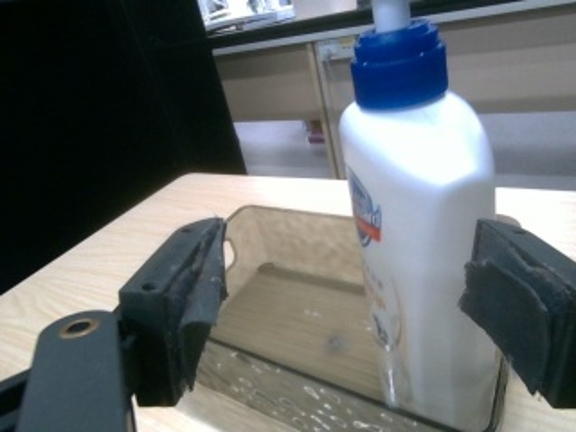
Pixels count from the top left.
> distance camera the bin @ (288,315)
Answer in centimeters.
approximately 36.6 centimeters
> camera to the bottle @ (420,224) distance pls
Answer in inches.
approximately 5.4 inches
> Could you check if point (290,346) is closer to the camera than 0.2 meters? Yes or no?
no
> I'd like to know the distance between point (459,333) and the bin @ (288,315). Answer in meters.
approximately 0.222 meters
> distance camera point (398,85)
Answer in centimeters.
approximately 13.7 centimeters
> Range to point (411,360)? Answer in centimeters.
approximately 18.0 centimeters
